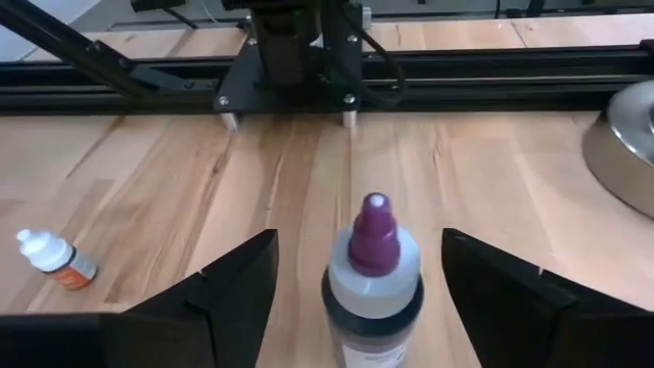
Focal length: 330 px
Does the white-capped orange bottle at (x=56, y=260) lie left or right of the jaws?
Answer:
left
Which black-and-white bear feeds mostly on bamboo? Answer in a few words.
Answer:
The giant panda
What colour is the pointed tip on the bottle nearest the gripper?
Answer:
The pointed tip is purple.
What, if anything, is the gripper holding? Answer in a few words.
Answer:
Nothing
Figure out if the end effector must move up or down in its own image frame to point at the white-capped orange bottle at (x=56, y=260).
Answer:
down
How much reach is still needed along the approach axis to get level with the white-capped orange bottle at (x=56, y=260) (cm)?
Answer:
5.9cm
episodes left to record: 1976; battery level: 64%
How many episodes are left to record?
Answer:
There are 1976 episodes left to record.
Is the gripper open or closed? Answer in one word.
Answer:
Open
